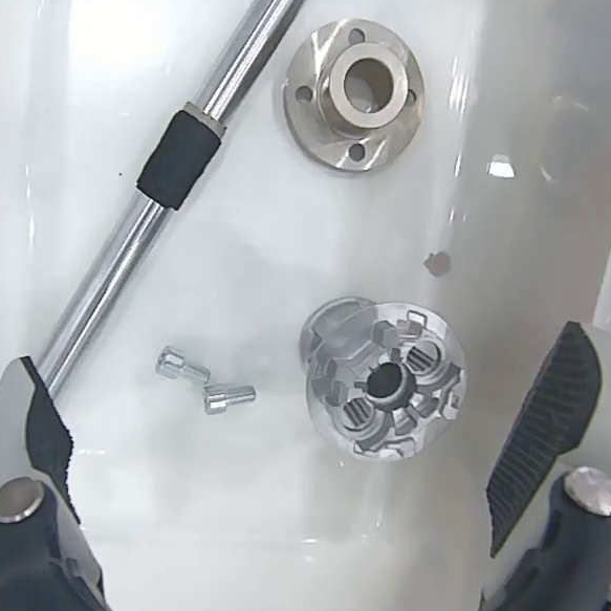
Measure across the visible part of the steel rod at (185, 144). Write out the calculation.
Physical size ≈ 1.9 cm
Opposite edges: (165, 132), (210, 159)
Apparent size = √((210 - 165)² + (159 - 132)²) = 52 px
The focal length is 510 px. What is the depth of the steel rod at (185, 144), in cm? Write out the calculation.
Depth = focal length × physical size / apparent size = 510 × 1.9 / 52 = 18.6 cm
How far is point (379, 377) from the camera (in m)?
0.17
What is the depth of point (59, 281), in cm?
20.8
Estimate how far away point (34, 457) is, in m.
0.09
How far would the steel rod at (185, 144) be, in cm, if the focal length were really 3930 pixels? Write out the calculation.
Depth = focal length × physical size / apparent size = 3930 × 1.9 / 52 = 143.6 cm
